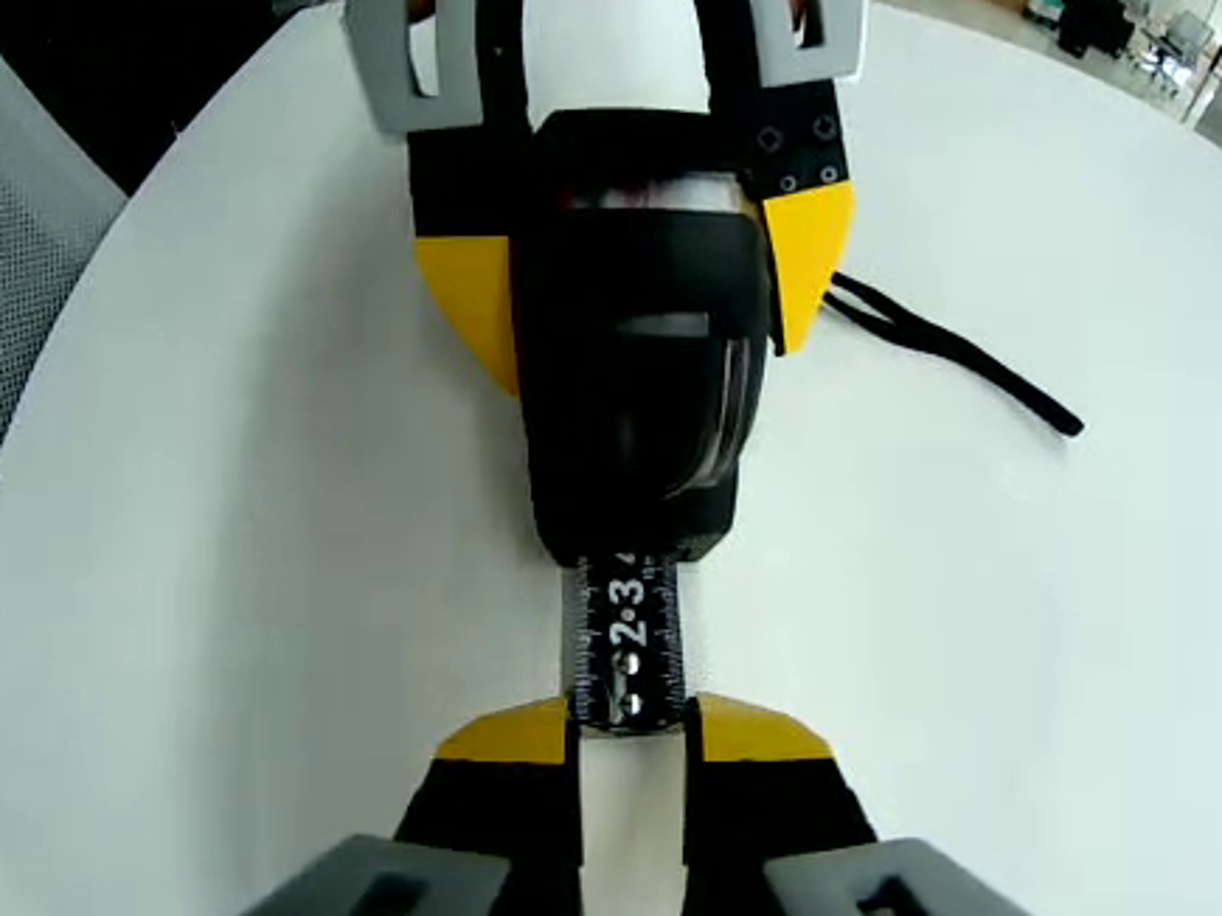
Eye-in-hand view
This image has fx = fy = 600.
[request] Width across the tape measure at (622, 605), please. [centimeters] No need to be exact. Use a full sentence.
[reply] To grasp the tape measure at (622, 605), the gripper must open about 2 cm.
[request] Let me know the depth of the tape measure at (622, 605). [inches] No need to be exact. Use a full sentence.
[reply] The camera is separated from the tape measure at (622, 605) by 5 in.
